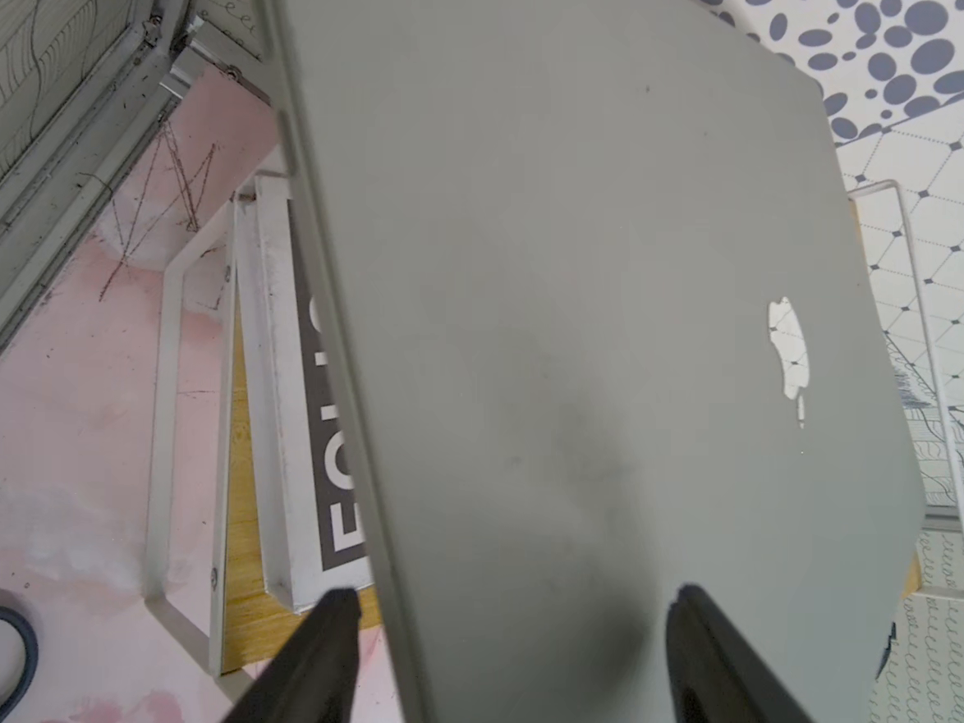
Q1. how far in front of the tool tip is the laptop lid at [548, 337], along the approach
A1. 0.8 in

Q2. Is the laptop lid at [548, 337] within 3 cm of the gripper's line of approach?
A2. no

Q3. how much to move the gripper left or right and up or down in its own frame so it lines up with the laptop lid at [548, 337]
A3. 0.2 in right / 1.6 in up

